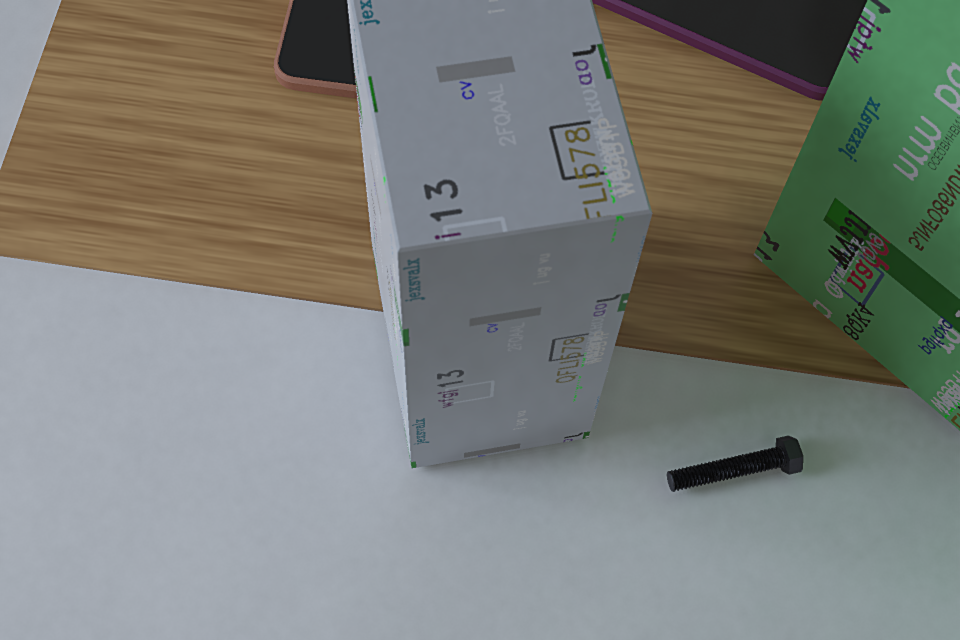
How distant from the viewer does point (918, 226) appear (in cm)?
42.6

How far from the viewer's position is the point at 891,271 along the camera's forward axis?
45.4 cm

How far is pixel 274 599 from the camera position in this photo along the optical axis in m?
0.456

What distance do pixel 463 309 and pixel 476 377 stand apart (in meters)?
0.050

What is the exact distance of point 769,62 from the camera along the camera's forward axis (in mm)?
547

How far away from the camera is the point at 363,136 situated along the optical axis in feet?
1.381

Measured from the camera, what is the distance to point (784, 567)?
46.5 centimetres

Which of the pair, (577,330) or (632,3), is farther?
(632,3)

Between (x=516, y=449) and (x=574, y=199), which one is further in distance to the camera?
(x=516, y=449)

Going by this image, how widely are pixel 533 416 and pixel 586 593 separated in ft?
0.216

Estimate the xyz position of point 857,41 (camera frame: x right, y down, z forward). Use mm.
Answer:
(112, -83, 391)

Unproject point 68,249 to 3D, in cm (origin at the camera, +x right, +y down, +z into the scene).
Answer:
(-16.0, -2.7, 51.0)

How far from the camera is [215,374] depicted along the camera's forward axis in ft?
1.612

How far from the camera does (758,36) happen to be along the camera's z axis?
1.812 feet

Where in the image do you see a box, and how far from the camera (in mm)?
(496, 215), 331 mm

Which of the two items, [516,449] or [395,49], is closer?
[395,49]

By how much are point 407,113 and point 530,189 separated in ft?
0.128

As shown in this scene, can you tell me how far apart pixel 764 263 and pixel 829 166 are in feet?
0.256
